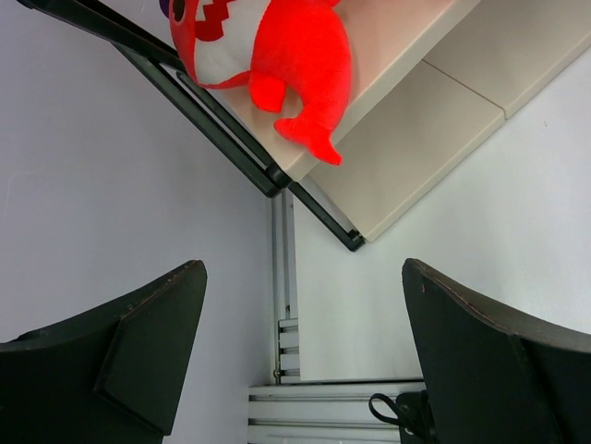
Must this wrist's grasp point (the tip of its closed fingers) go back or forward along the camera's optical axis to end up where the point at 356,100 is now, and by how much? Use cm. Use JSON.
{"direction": "forward", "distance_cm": 14.1}

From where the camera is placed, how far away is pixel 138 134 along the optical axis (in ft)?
1.422

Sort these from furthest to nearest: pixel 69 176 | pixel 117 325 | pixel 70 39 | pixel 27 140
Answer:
pixel 70 39 → pixel 69 176 → pixel 27 140 → pixel 117 325

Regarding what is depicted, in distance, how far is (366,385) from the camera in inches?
17.20

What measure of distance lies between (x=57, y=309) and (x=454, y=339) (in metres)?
0.341

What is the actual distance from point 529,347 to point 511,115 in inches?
18.42

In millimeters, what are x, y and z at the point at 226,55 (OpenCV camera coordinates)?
(-59, -134, 288)

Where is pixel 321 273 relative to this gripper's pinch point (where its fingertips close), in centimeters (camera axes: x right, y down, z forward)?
(3.0, 5.3, 36.5)

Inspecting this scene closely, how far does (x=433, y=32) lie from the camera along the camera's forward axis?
0.280 meters

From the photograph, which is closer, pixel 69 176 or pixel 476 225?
pixel 69 176

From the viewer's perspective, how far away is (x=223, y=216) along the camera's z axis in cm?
54.0

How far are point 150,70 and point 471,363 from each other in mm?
301

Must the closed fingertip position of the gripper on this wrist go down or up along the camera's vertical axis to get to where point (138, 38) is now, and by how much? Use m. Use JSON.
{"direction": "up", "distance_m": 0.150}

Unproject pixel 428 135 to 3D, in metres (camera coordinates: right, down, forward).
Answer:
(0.168, -0.114, 0.472)

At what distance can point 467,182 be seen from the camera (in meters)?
0.453

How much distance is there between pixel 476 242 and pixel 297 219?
0.836 feet

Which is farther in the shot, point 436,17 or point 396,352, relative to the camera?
point 396,352

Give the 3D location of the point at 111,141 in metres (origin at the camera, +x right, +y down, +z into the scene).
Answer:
(-0.211, -0.091, 0.400)

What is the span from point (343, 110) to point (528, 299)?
0.957 ft

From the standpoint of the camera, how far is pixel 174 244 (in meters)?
0.450

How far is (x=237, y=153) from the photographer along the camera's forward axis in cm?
31.3

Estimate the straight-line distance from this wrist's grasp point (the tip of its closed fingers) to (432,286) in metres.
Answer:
0.055

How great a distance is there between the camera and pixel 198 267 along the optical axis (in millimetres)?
141

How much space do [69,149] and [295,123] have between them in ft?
0.785

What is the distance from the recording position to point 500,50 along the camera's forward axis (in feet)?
1.505

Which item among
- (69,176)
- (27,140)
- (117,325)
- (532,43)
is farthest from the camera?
(532,43)

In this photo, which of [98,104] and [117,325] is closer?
[117,325]
